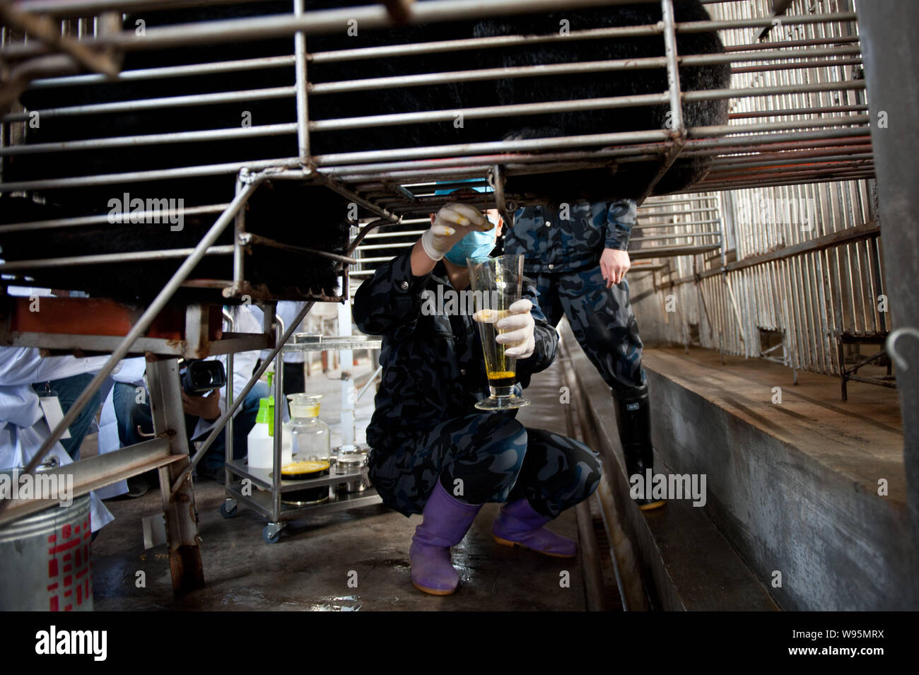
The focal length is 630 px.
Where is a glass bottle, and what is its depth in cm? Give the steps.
Pixel: (307, 431)
Edges: (299, 394), (313, 461)
Size in the image = sqrt((313 - 299)^2 + (461 - 394)^2) = 68 px
Physical size ≈ 24.6 cm
Depth = focal length * physical size / size in the image = 630 * 24.6 / 68 = 227.9 cm
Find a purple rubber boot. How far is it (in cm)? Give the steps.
Pixel: (440, 541)
Edges: (428, 592), (449, 493)
Size in the image = sqrt((449 - 428)^2 + (592 - 493)^2) = 101 px
Physical size ≈ 25.0 cm
Depth = focal length * physical size / size in the image = 630 * 25.0 / 101 = 155.9 cm
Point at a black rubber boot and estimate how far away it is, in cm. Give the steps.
Pixel: (636, 436)
Edges: (628, 390), (648, 509)
Size in the image = sqrt((648 - 628)^2 + (509 - 390)^2) = 121 px
Physical size ≈ 37.3 cm
Depth = focal length * physical size / size in the image = 630 * 37.3 / 121 = 194.2 cm
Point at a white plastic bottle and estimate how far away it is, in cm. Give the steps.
Pixel: (261, 438)
Edges: (259, 468), (265, 398)
Size in the image = sqrt((265 - 259)^2 + (468 - 398)^2) = 70 px
Physical size ≈ 24.1 cm
Depth = focal length * physical size / size in the image = 630 * 24.1 / 70 = 216.9 cm
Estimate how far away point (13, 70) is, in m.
0.698
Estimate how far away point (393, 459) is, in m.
1.653
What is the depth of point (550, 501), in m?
1.672
